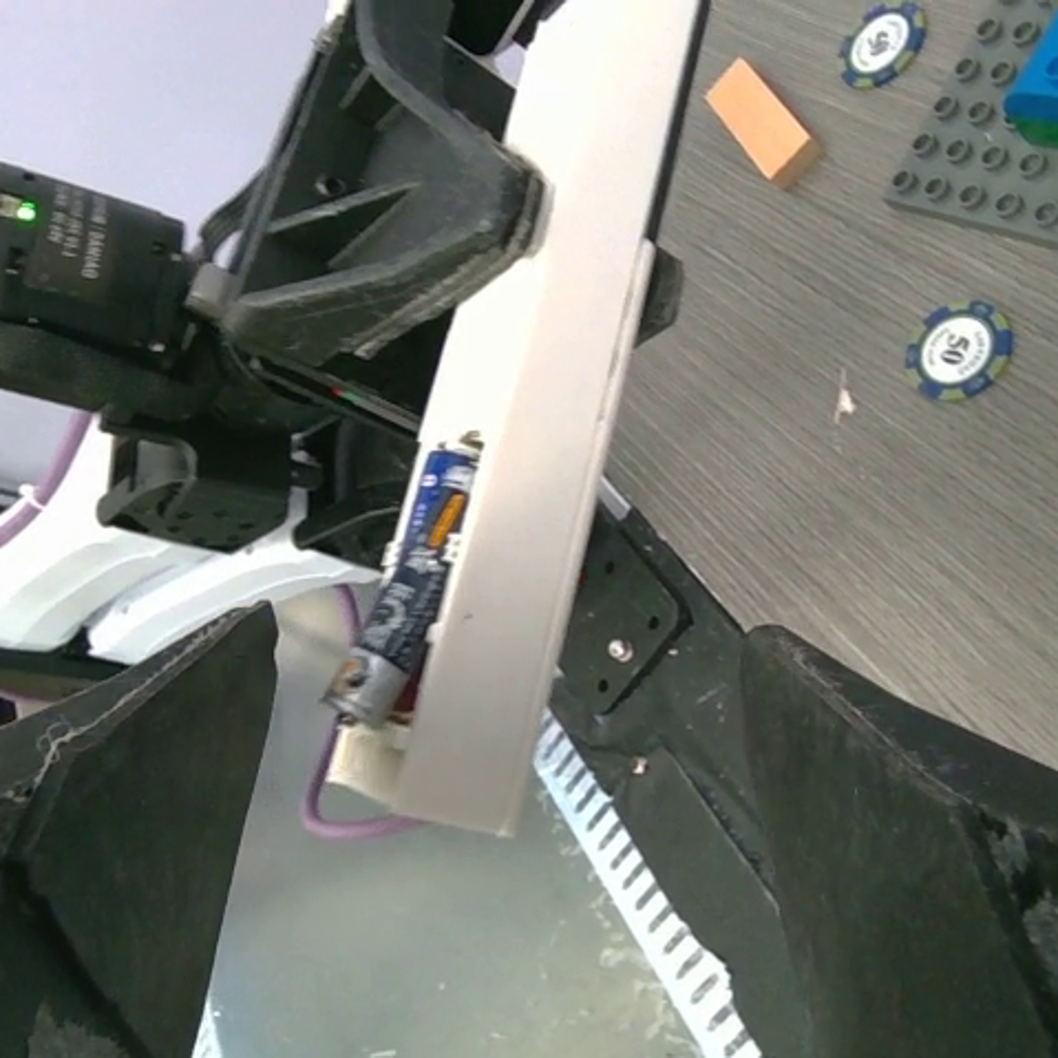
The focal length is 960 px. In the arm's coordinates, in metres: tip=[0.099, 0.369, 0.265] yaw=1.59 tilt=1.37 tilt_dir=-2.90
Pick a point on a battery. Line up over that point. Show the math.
Battery: pixel (389, 646)
Where the gripper would land: (502, 641)
Gap right in the picture ≈ -0.012 m
Gap up in the picture ≈ -0.001 m
Picture right, in the arm's axes = (cos(yaw), sin(yaw)) = (cos(1.59), sin(1.59)) = (-0.019, 1.000)
Picture up, in the arm's axes = (-sin(yaw), cos(yaw)) = (-1.000, -0.019)
Move = gap right × picture right + gap up × picture up = -0.012 × (-0.019, 1.000) + (-0.001) × (-1.000, -0.019) = (0.001, -0.012) m
New position = tip + move = (0.099, 0.369) + (0.001, -0.012) = (0.100, 0.357) m
Length of the move = √(0.001² + (-0.012)²) = 0.012 m
Lined up to begin with (within 0.02 m)? 0.012 < 0.02, so yes
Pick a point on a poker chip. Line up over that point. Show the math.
Poker chip: pixel (961, 343)
Where the gripper would land: (502, 641)
Gap right in the picture ≈ -0.005 m, ignoring height (the point only appears right of the landing spot because of the viewpoint)
Gap up in the picture ≈ 0.165 m
Picture right, in the arm's axes = (cos(yaw), sin(yaw)) = (cos(1.59), sin(1.59)) = (-0.019, 1.000)
Picture up, in the arm's axes = (-sin(yaw), cos(yaw)) = (-1.000, -0.019)
Move = gap right × picture right + gap up × picture up = -0.005 × (-0.019, 1.000) + 0.165 × (-1.000, -0.019) = (-0.165, -0.008) m
New position = tip + move = (0.099, 0.369) + (-0.165, -0.008) = (-0.066, 0.361) m
Length of the move = √((-0.165)² + (-0.008)²) = 0.165 m
Lined up to begin with (within 0.02 m)? 0.165 ≥ 0.02, so no
